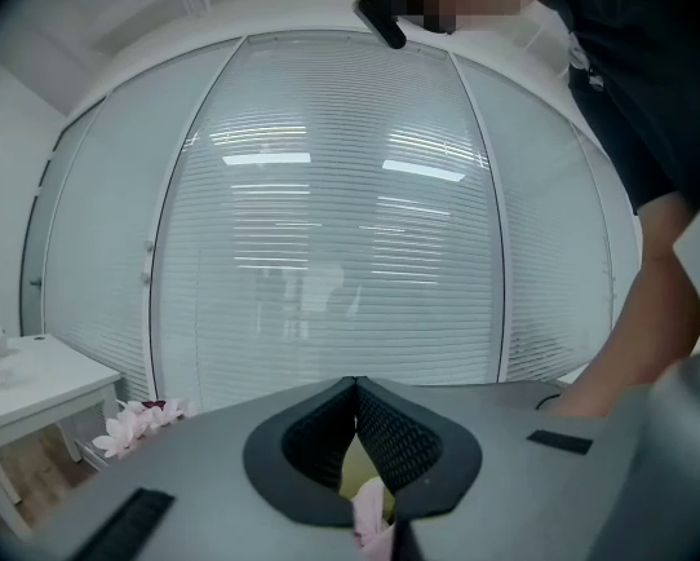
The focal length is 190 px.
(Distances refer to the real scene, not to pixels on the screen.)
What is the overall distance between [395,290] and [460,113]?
0.76m

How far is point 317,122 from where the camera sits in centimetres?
52.3

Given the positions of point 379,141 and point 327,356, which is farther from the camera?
point 379,141

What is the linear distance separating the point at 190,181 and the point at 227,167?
0.443ft

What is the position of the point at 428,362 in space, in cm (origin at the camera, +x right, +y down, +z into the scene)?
(21.3, 22.5, 48.8)

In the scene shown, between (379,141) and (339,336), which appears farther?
(379,141)

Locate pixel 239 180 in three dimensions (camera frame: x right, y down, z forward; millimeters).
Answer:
(-321, -292, 493)

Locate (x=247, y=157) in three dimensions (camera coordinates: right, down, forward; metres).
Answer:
(-0.311, -0.374, 0.499)

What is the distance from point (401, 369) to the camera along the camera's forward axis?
0.48 meters

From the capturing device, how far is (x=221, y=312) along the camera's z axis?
46.4 cm

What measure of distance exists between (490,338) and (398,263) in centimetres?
37.3

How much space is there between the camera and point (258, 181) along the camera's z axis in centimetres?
49.6

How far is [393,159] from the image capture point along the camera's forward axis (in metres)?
0.53

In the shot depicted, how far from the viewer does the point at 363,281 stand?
494 mm

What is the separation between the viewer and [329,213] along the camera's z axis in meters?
0.50

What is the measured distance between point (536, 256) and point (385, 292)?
59.1 centimetres

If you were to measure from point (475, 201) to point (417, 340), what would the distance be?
47.5 centimetres

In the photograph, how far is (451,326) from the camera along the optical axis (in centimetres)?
50.0

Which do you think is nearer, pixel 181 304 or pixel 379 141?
pixel 181 304

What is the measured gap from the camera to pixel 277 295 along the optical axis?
47.8 centimetres

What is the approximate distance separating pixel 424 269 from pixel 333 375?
0.37m
